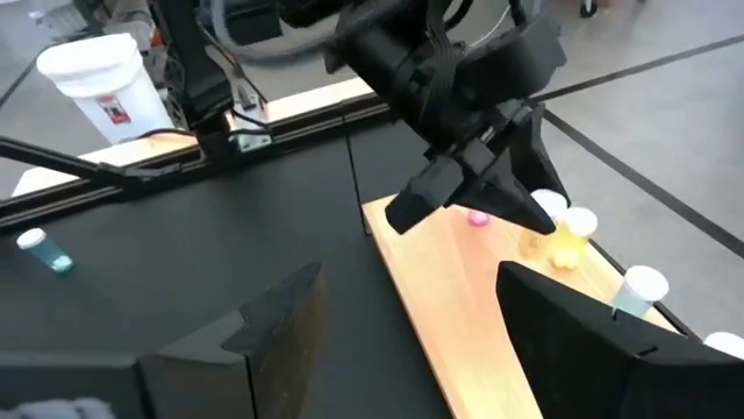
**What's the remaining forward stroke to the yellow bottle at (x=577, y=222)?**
Roughly 8.0 inches

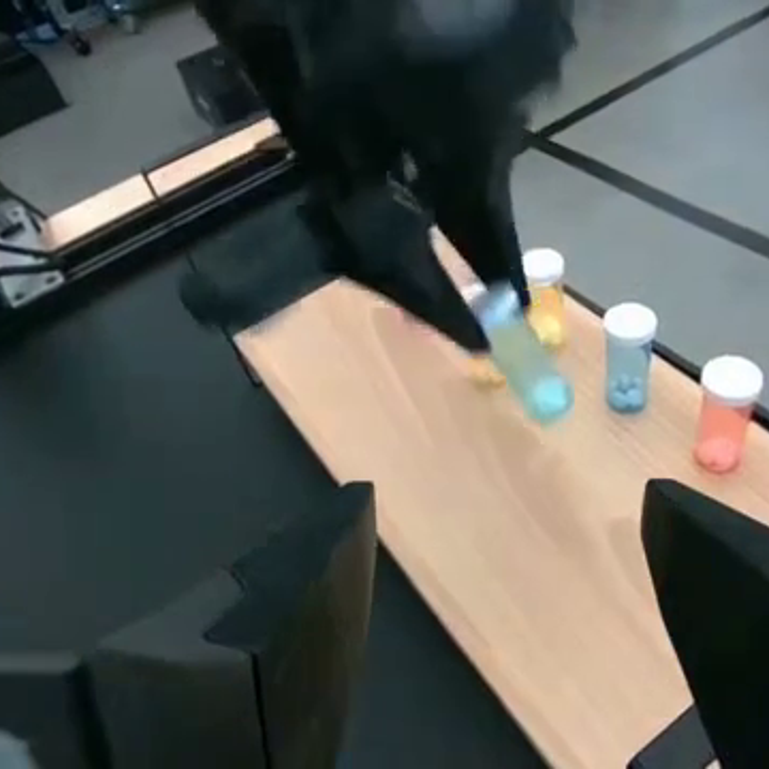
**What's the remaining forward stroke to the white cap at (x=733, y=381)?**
Roughly 8.1 inches

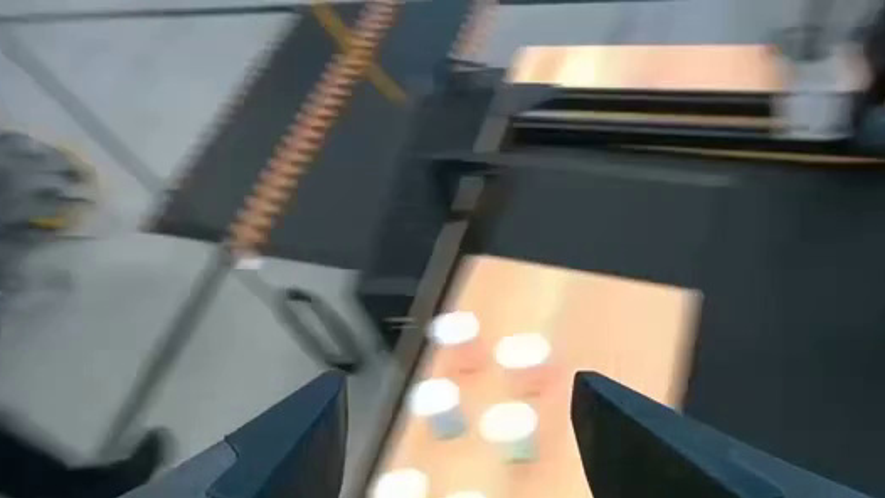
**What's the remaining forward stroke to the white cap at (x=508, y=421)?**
Roughly 9.1 inches

